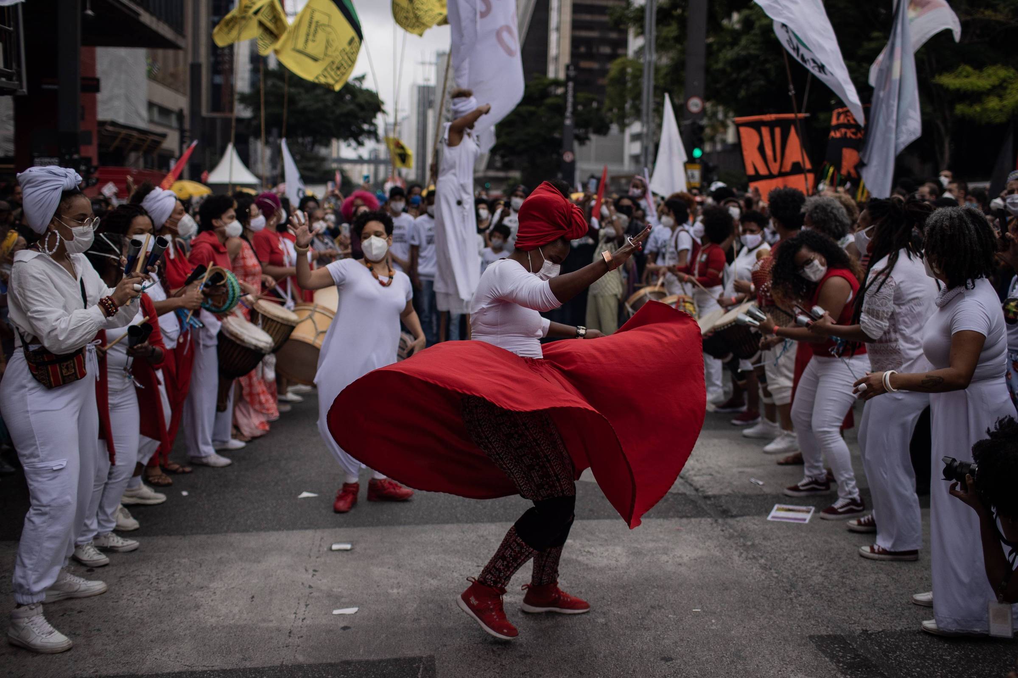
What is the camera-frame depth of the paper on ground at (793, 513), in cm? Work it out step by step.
Edges: (770, 512), (812, 515)
Real size across the view ≈ 28.7 cm
Apparent size = √((812 − 770)² + (515 − 512)²) = 42 px
Focal length ≈ 910 px
Distance = focal length × real size ÷ apparent size = 910 × 28.7 ÷ 42 = 621.8 cm
